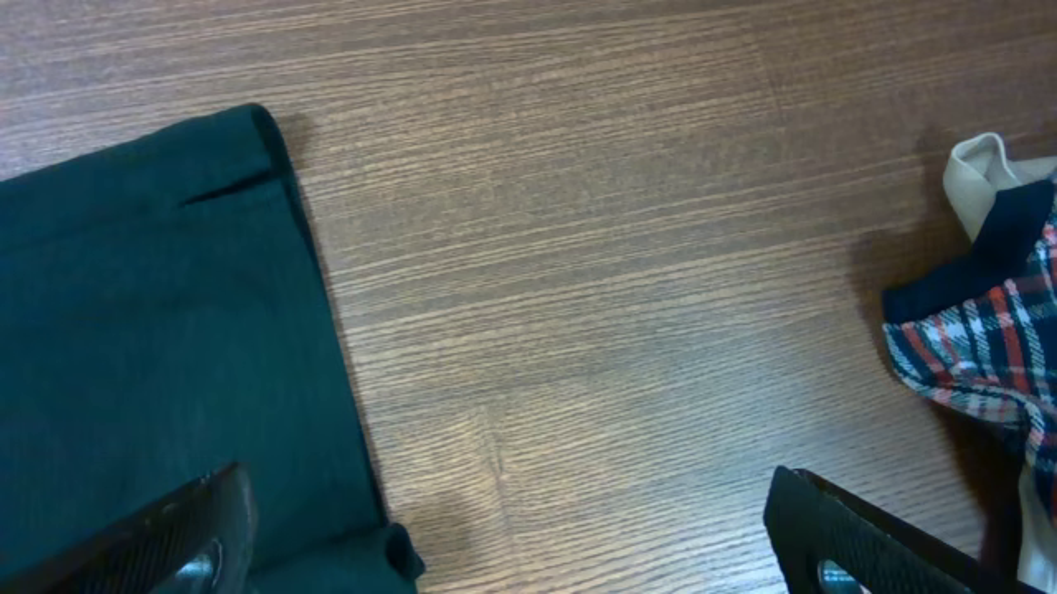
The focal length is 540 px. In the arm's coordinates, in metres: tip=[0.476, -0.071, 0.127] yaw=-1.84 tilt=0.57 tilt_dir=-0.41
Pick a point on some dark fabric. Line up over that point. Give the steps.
Dark fabric: pixel (174, 377)
Spot straight below the gripper: (496, 420)
Offset right in the picture ≈ -0.135 m
Offset up in the picture ≈ 0.017 m
Picture right, in the arm's axes = (cos(yaw), sin(yaw)) = (cos(-1.84), sin(-1.84)) = (-0.266, -0.964)
Picture up, in the arm's axes = (-sin(yaw), cos(yaw)) = (0.964, -0.266)
Move = offset right × picture right + offset up × picture up = -0.135 × (-0.266, -0.964) + 0.017 × (0.964, -0.266) = (0.052, 0.126) m
Target = tip + move = (0.476, -0.071) + (0.052, 0.126) = (0.528, 0.055) m
Length of the move = √(0.052² + 0.126²) = 0.136 m
Lined up to begin with (within 0.02 m)? 0.136 ≥ 0.02, so no
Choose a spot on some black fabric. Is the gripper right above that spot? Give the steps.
Black fabric: pixel (960, 281)
Spot straight below the gripper: (496, 420)
Offset right in the picture ≈ 0.194 m
Offset up in the picture ≈ 0.059 m
Picture right, in the arm's axes = (cos(yaw), sin(yaw)) = (cos(-1.84), sin(-1.84)) = (-0.266, -0.964)
Picture up, in the arm's axes = (-sin(yaw), cos(yaw)) = (0.964, -0.266)
Move = offset right × picture right + offset up × picture up = 0.194 × (-0.266, -0.964) + 0.059 × (0.964, -0.266) = (0.005, -0.203) m
Target = tip + move = (0.476, -0.071) + (0.005, -0.203) = (0.481, -0.274) m
Length of the move = √(0.005² + (-0.203)²) = 0.203 m
Lined up (within 0.02 m)? 0.203 ≥ 0.02, so no
